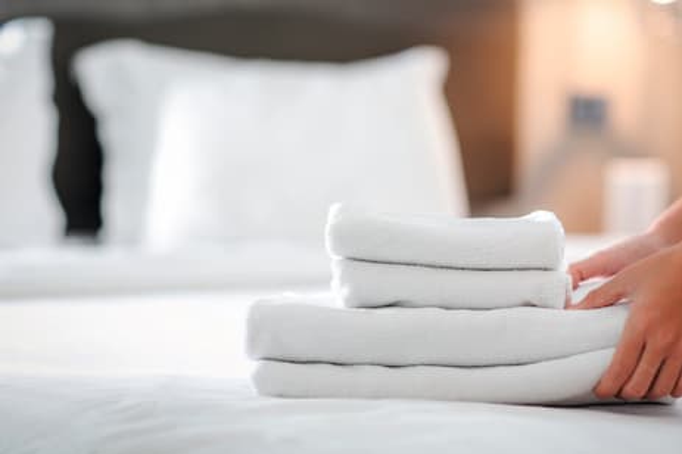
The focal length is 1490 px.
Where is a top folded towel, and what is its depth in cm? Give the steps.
Position in the image: (445, 241)
Opposite edges: (327, 235), (560, 246)
Size in pixels = sqrt((560 - 327)^2 + (246 - 235)^2) = 233 px
True size ≈ 19.9 cm
Distance = focal length * true size / size in pixels = 1490 * 19.9 / 233 = 127.3 cm
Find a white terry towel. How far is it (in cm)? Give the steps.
Position in the image: (430, 353)
Opposite edges: (248, 350), (610, 355)
Size in pixels = sqrt((610 - 248)^2 + (355 - 350)^2) = 362 px
True size ≈ 30.6 cm
Distance = focal length * true size / size in pixels = 1490 * 30.6 / 362 = 126.0 cm
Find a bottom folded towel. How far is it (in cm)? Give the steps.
Position in the image: (439, 381)
Opposite edges: (254, 381), (598, 378)
Size in pixels = sqrt((598 - 254)^2 + (381 - 378)^2) = 344 px
True size ≈ 29.2 cm
Distance = focal length * true size / size in pixels = 1490 * 29.2 / 344 = 126.5 cm
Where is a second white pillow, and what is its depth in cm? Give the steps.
Position in the image: (302, 148)
Opposite edges: (152, 177), (450, 121)
Size in pixels = sqrt((450 - 152)^2 + (177 - 121)^2) = 303 px
True size ≈ 53.0 cm
Distance = focal length * true size / size in pixels = 1490 * 53.0 / 303 = 260.6 cm
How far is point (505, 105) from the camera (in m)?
3.35
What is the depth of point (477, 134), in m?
3.30
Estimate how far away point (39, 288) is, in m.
2.02
